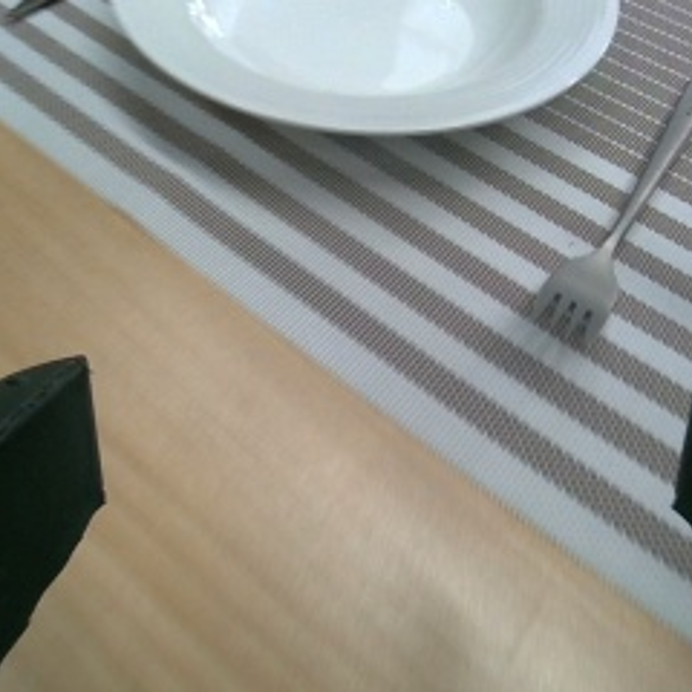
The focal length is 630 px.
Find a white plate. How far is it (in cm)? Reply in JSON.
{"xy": [341, 64], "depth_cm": 27.2}
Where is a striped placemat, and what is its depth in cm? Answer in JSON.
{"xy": [387, 240], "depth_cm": 23.1}
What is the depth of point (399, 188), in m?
0.245
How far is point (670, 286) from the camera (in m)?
0.225
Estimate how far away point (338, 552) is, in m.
0.174
